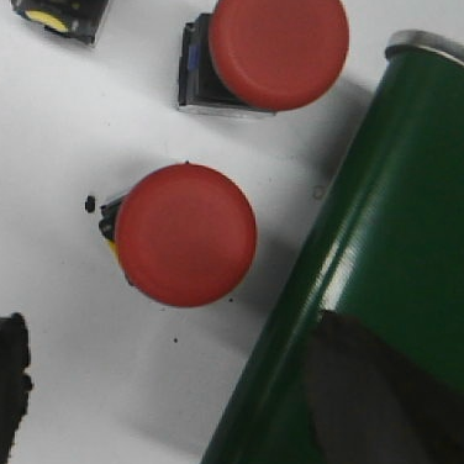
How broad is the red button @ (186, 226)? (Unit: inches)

1.5 in

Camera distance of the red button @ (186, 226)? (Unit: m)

0.159 m

